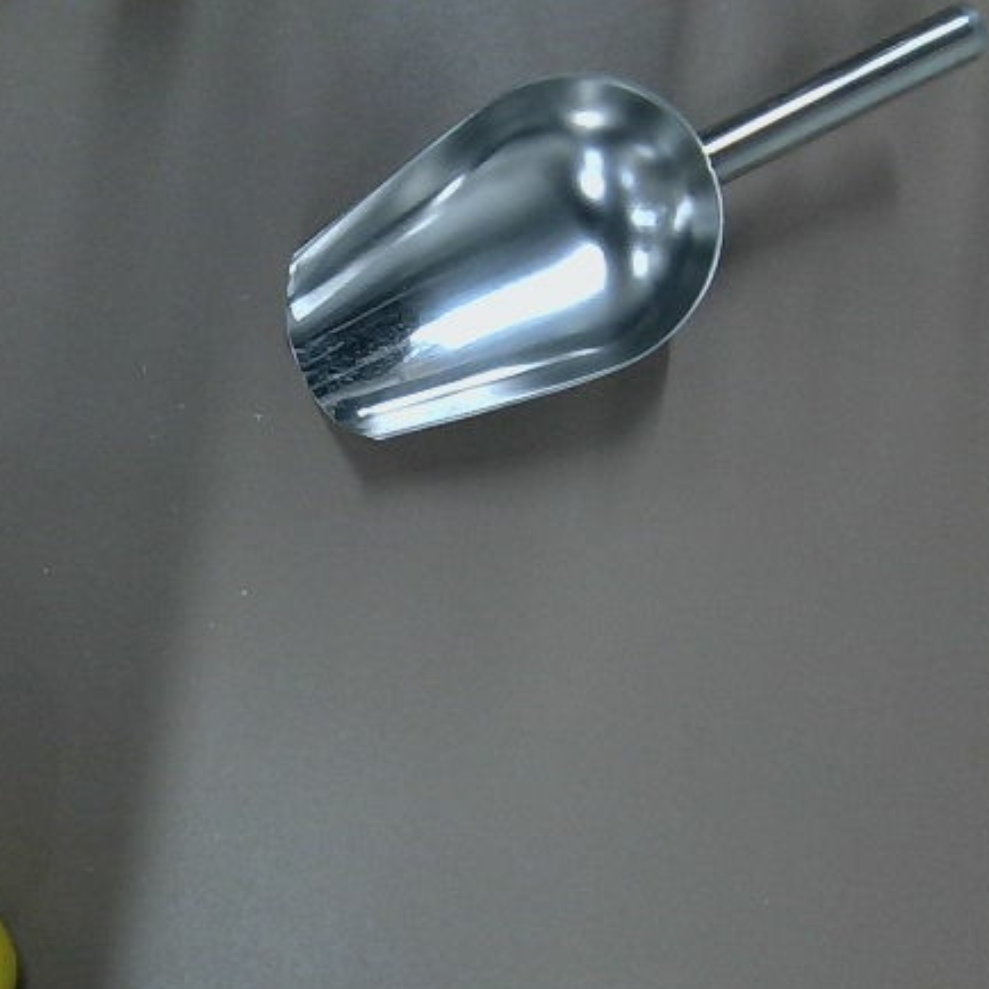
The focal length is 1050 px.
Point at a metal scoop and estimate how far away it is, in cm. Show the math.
Position in the image: (518, 249)
Opposite edges: (560, 77), (705, 295)
Size in pixels = sqrt((705 - 560)^2 + (295 - 77)^2) = 262 px
Real size ≈ 8.5 cm
Depth = focal length * real size / size in pixels = 1050 * 8.5 / 262 = 34.1 cm
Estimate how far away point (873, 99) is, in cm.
33.5
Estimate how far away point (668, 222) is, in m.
0.341
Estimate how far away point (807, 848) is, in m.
0.380
